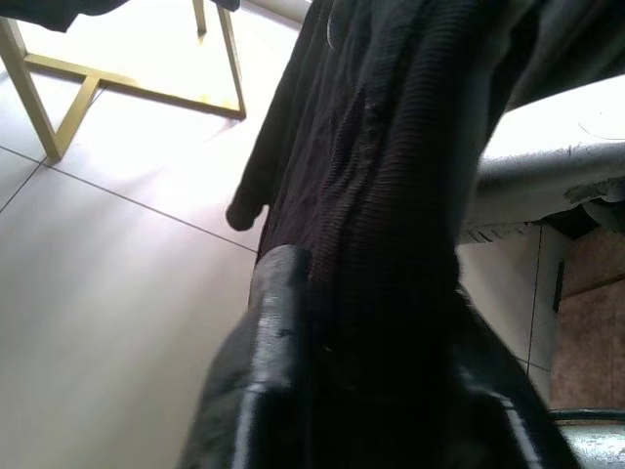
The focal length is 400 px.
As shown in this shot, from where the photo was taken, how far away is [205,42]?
1.030 m

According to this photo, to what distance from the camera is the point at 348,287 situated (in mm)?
60

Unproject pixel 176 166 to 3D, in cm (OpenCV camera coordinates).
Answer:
(-30.8, -16.6, 87.8)

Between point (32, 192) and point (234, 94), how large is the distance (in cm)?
50.1

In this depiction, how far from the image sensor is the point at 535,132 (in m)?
0.256

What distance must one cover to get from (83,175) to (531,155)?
0.871 m

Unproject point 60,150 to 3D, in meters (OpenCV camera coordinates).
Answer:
(-0.540, -0.191, 0.821)

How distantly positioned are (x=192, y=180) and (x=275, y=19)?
0.587 m

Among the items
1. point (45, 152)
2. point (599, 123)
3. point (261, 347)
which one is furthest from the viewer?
point (45, 152)

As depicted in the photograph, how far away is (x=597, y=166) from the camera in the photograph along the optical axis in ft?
0.742

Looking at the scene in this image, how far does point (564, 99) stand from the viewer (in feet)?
0.831

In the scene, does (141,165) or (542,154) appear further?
(141,165)

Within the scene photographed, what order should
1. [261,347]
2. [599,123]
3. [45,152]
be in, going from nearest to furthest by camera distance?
[261,347] < [599,123] < [45,152]

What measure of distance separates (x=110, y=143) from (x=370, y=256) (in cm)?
96.3

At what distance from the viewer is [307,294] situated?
0.227 ft

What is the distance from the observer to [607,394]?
0.767 m

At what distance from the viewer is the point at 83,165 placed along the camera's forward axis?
84.3 centimetres

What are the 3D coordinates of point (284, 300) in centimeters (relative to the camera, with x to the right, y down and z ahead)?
(-0.5, 1.1, 6.8)

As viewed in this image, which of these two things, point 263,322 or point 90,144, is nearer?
point 263,322

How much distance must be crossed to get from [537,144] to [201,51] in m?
0.980

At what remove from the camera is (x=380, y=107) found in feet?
0.200

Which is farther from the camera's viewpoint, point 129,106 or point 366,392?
point 129,106

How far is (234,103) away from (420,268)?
990 mm
